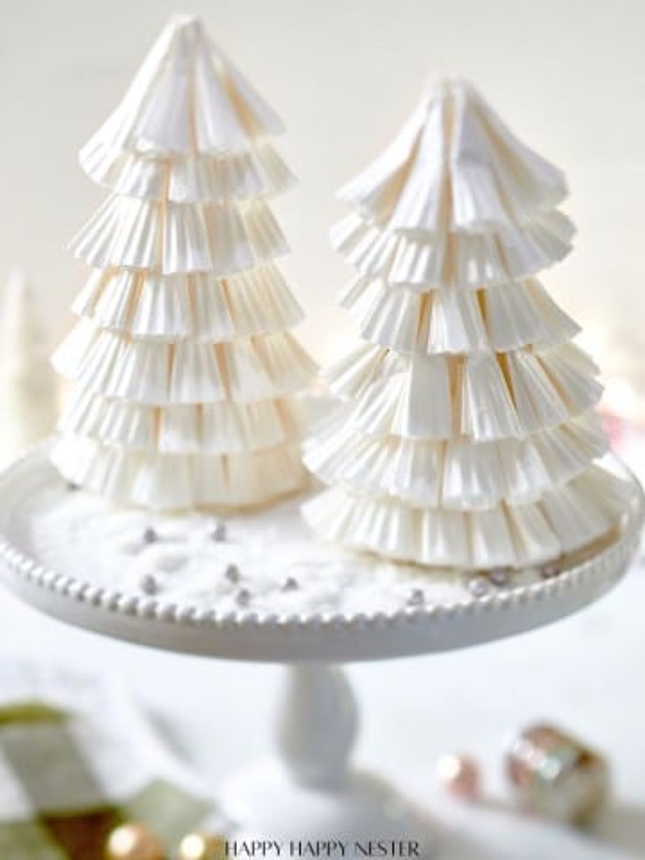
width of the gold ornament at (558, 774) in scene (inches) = 2.0
